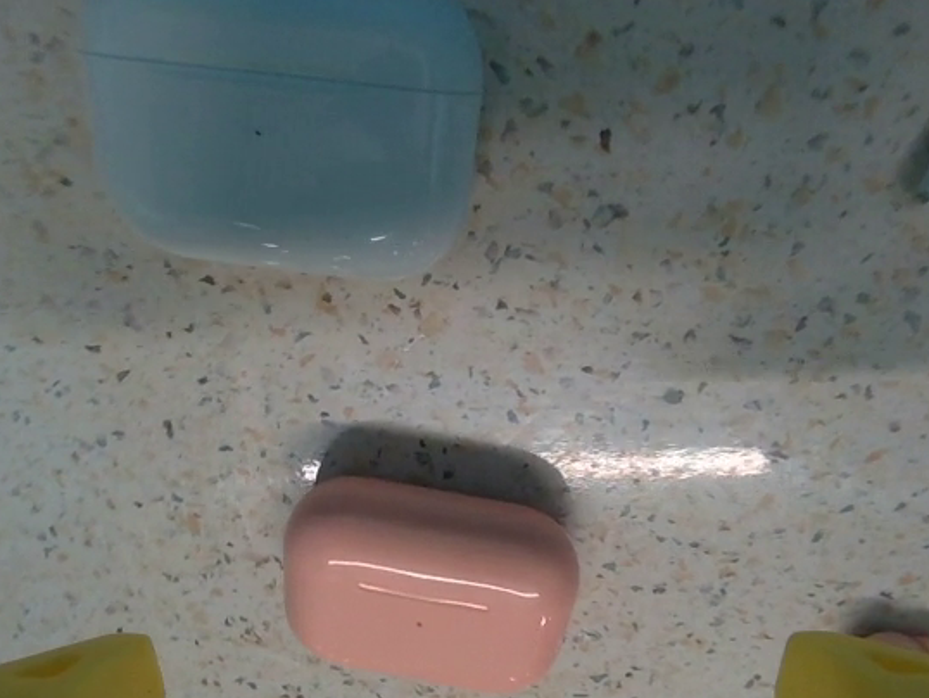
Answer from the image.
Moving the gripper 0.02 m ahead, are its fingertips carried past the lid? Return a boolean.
False
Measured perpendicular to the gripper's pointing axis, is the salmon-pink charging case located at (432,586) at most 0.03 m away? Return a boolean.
True
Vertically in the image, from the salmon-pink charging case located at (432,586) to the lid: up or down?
Up
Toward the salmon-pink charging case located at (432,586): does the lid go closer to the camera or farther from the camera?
Farther
